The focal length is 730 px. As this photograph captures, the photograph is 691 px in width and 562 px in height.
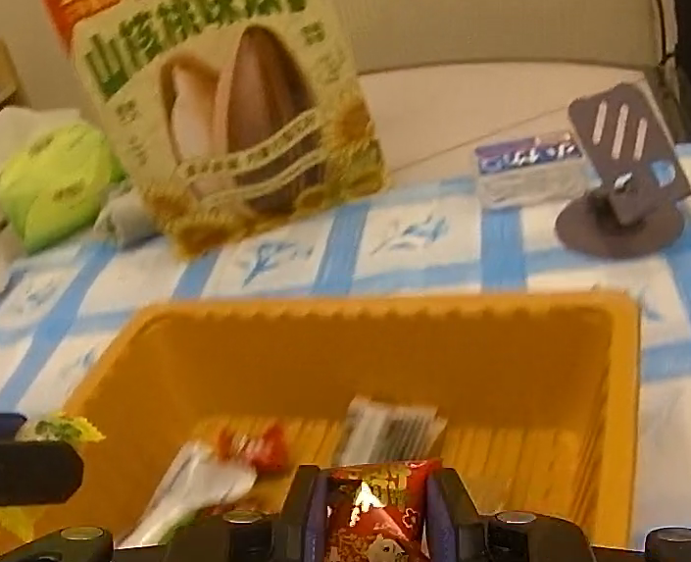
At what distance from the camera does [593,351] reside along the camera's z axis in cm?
31.2

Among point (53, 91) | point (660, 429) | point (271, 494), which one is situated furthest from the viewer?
point (53, 91)

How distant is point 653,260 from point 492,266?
105mm

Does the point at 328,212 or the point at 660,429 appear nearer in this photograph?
the point at 660,429

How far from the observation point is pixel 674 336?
36.9cm

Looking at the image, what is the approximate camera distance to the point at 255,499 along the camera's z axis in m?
0.351

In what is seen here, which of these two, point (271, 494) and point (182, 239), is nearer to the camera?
point (271, 494)

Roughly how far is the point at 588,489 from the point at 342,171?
0.385 meters

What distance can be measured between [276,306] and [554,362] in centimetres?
14.4

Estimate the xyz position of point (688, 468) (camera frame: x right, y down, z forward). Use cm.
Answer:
(15.5, 8.4, 29.9)

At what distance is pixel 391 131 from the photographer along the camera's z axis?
70.1 centimetres

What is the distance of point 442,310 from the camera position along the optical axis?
341 millimetres

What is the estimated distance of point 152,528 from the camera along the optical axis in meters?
0.327

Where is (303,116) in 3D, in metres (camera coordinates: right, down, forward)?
(-0.033, -0.126, 0.554)

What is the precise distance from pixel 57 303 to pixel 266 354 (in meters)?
0.292

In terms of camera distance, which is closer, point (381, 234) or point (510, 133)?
point (381, 234)

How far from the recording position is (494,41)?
1.165 metres

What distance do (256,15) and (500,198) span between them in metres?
0.222

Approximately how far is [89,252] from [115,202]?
0.183ft

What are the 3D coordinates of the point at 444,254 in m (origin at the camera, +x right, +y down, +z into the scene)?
(0.068, -0.018, 0.501)

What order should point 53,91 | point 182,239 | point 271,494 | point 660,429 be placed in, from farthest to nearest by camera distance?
point 53,91
point 182,239
point 271,494
point 660,429

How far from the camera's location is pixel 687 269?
0.412 metres

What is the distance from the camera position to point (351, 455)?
335mm
